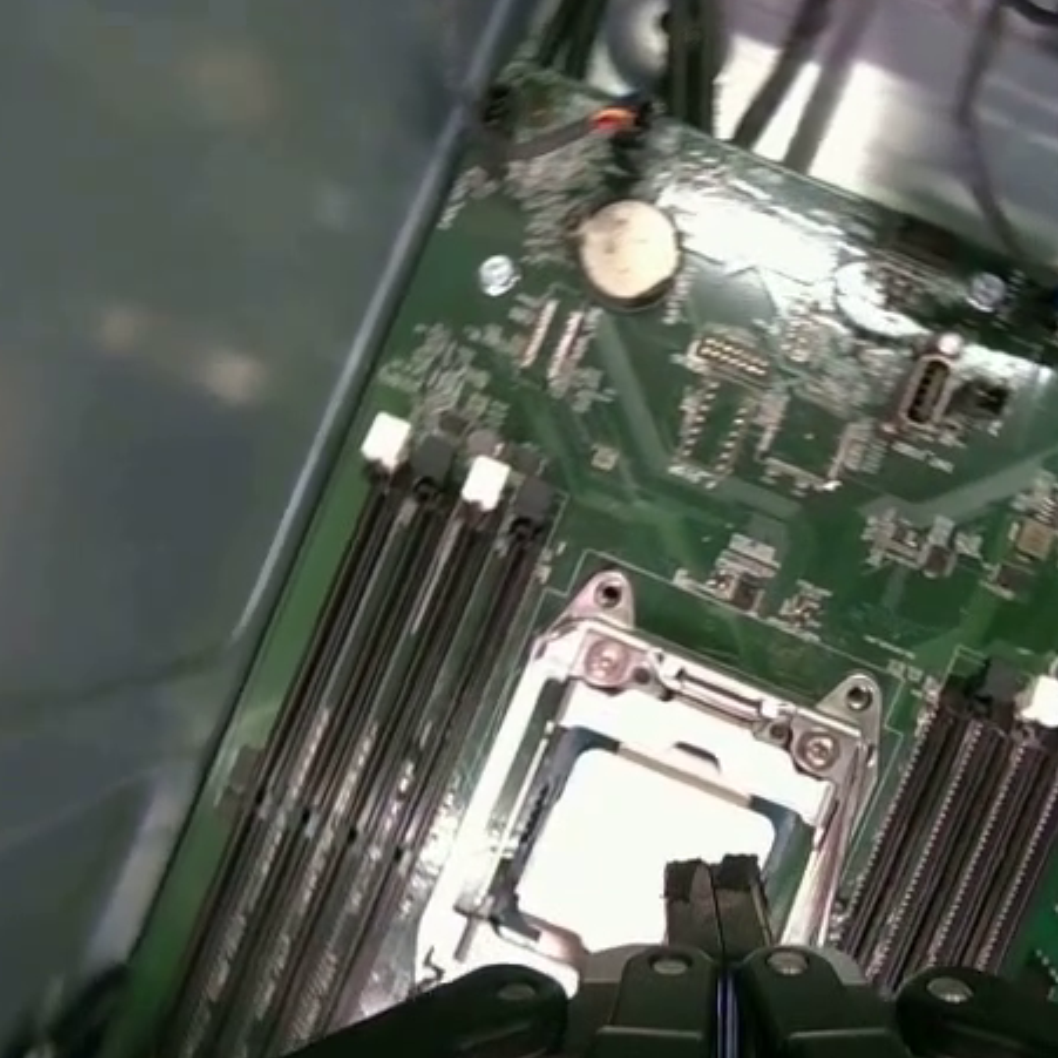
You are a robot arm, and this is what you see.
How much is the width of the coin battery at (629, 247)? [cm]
roughly 2.0 cm
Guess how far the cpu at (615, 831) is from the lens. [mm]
The cpu at (615, 831) sits about 185 mm away.
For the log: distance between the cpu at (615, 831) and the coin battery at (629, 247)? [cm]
It's about 11.7 cm.
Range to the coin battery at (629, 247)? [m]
The depth is 0.187 m.
